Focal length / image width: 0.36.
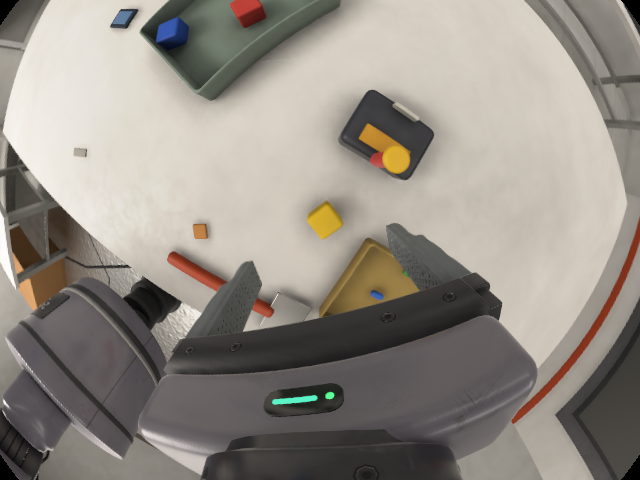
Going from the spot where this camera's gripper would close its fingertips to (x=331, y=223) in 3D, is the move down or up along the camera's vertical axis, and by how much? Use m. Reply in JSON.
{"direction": "up", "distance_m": 0.032}

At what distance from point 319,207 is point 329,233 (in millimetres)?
32

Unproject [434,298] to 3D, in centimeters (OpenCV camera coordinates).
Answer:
(3.6, 1.8, 6.5)

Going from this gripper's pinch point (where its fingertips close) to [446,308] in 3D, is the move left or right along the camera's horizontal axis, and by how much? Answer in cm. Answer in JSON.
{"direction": "right", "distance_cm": 3.6}

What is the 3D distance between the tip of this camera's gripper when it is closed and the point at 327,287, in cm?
14.7

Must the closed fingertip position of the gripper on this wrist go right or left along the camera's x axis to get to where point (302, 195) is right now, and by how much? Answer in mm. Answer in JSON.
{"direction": "left", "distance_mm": 23}

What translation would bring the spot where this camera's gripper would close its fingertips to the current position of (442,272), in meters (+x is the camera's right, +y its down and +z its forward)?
(0.054, 0.001, -0.091)

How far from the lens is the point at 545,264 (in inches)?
12.60

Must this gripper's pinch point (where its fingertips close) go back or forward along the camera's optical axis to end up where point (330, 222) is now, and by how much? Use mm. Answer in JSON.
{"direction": "forward", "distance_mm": 74}

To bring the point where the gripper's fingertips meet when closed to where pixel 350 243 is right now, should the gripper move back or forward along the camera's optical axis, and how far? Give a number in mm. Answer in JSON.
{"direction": "forward", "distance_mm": 116}

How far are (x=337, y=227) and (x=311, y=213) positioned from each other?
3.5 cm

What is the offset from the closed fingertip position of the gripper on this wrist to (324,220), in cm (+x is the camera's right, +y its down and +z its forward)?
(0.4, -3.5, 7.3)

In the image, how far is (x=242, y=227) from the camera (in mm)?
293

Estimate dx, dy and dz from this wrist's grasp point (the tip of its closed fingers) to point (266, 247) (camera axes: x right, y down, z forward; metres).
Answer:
(-0.072, -0.003, 0.117)

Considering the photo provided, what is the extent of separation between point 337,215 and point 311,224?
0.101 feet

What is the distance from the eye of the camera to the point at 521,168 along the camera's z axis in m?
0.263

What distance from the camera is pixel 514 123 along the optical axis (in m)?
0.240

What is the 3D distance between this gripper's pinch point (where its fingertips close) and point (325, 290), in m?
0.150

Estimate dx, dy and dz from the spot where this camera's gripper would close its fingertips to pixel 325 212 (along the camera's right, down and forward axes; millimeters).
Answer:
(5, -44, 70)

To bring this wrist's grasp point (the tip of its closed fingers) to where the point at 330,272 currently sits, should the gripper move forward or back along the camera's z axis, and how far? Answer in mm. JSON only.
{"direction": "forward", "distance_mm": 129}
